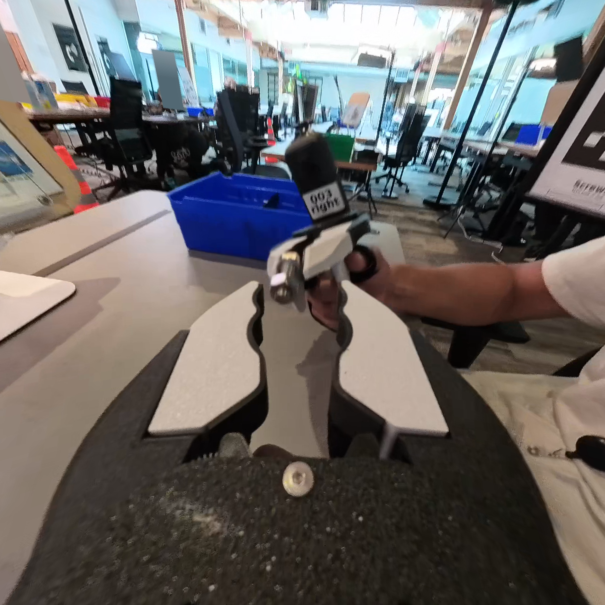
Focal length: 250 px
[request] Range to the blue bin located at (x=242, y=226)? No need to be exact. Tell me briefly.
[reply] Around 0.44 meters.
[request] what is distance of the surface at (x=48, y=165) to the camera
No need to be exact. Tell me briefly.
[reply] It's 0.32 meters away.
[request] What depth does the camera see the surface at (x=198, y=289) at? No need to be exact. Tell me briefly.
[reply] 0.40 meters or so.
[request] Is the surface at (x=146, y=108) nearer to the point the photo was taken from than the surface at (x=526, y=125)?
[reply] nope
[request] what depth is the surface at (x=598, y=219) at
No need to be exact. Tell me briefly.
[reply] The depth is 0.52 meters.
